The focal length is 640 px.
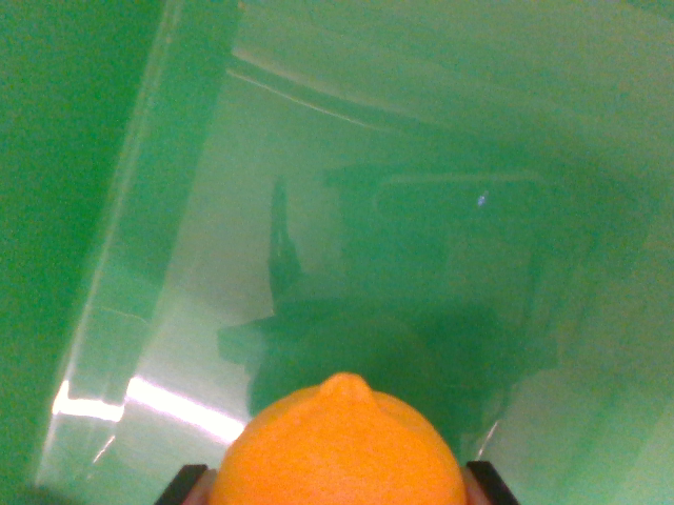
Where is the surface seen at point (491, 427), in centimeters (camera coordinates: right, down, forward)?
(3.9, 4.4, 17.0)

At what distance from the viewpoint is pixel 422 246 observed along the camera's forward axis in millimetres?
167

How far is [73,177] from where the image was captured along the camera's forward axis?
0.155 meters

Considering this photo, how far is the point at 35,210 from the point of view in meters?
0.147

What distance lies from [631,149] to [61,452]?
17.1cm

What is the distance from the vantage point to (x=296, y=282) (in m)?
0.171

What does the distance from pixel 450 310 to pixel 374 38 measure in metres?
0.072

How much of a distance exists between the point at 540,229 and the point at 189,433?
108mm

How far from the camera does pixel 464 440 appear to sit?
0.171 meters

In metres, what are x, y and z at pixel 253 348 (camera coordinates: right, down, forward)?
(-0.024, 0.024, 0.173)

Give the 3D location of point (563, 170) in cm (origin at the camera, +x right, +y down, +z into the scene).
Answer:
(5.6, -2.2, 16.3)

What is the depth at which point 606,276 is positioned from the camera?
6.47 inches

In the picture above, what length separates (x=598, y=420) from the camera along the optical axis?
0.168 m

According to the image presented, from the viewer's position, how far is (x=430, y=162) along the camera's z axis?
165 millimetres

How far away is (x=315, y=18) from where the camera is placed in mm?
164

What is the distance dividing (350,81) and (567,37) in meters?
0.054

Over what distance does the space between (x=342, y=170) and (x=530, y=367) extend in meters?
0.071

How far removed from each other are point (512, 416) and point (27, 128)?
13.4 centimetres
